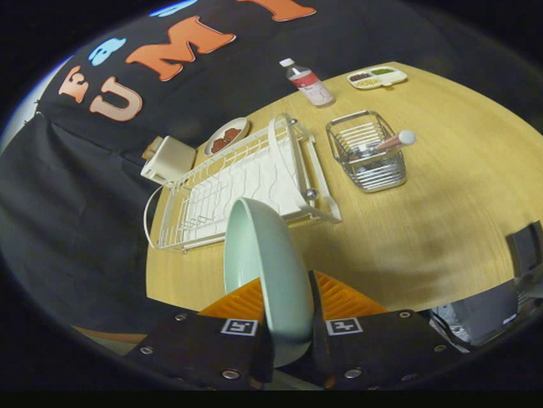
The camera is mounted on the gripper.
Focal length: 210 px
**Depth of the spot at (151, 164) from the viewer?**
60.5 centimetres

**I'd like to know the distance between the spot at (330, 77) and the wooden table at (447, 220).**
63.7 centimetres

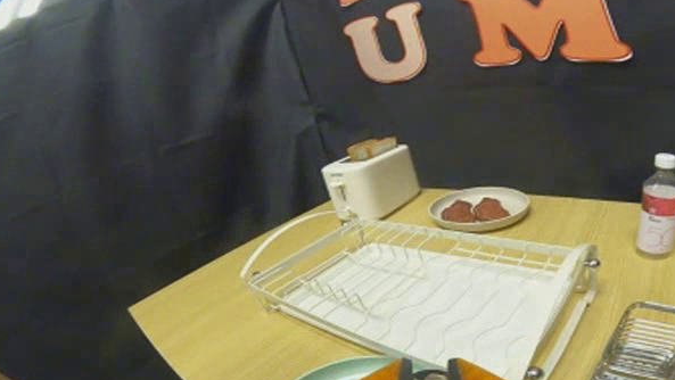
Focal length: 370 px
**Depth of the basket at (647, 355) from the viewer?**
23.8 centimetres

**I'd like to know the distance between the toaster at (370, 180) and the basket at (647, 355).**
60.6 centimetres

